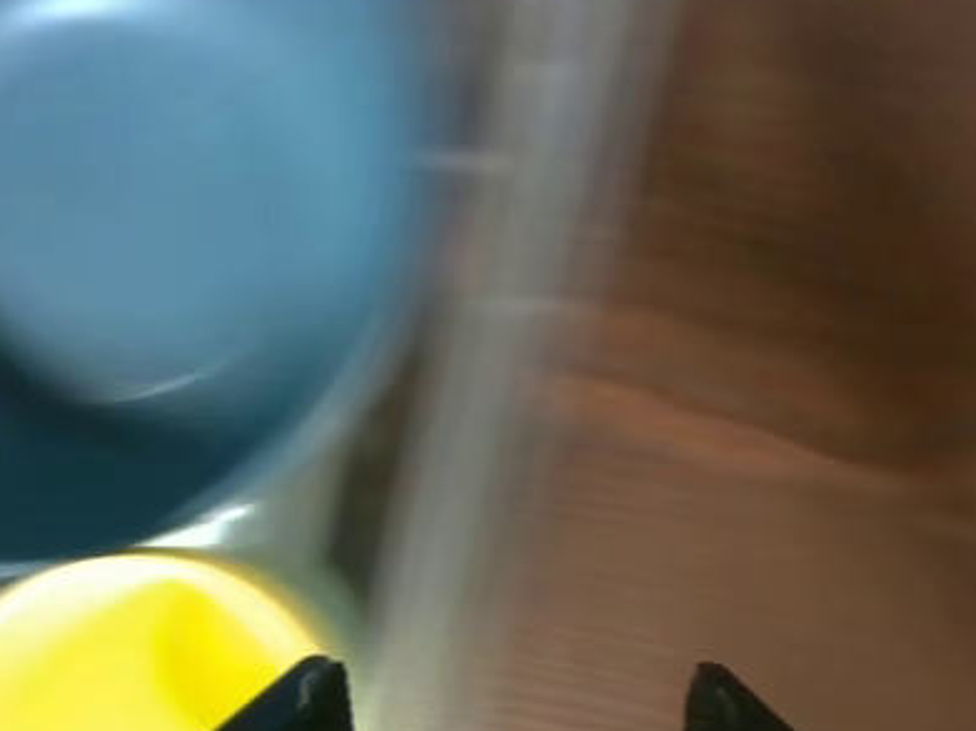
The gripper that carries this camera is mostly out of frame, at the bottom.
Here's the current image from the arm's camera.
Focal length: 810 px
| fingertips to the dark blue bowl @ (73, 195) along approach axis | 0.16 metres. |
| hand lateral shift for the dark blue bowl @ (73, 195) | 0.12 metres to the left. |
